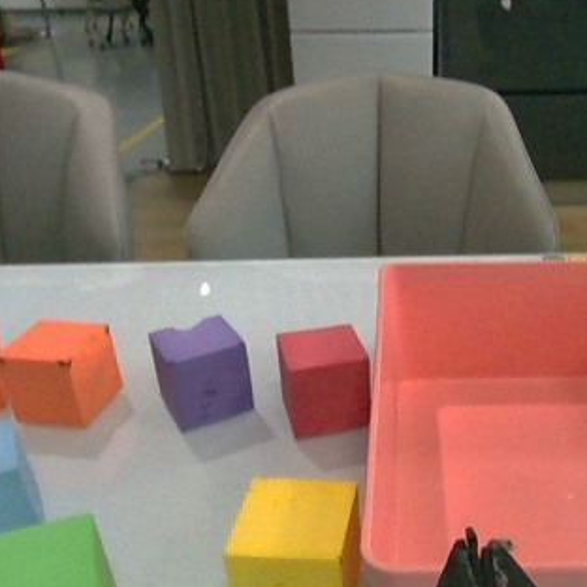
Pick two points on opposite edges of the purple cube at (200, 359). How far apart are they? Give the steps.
Actual size ≈ 7.5 cm
Endpoints: (192, 327), (215, 420)
Size in the image = √((215 − 192)² + (420 − 327)²) = 96 px
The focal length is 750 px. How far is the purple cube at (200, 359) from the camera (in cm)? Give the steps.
Depth = focal length × actual size ÷ size in the image = 750 × 7.5 ÷ 96 = 58.6 cm
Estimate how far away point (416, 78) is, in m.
1.070
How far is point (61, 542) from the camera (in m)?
0.383
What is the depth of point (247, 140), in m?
1.023
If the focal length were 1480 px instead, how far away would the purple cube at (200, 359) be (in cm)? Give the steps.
Depth = focal length × actual size ÷ size in the image = 1480 × 7.5 ÷ 96 = 115.6 cm
